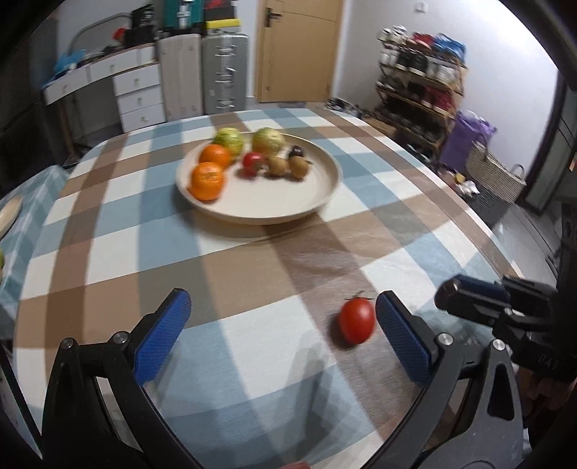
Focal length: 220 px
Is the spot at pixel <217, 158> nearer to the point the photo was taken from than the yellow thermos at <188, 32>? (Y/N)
not visible
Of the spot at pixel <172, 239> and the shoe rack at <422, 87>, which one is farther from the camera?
the shoe rack at <422, 87>
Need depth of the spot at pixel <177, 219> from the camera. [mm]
238 mm
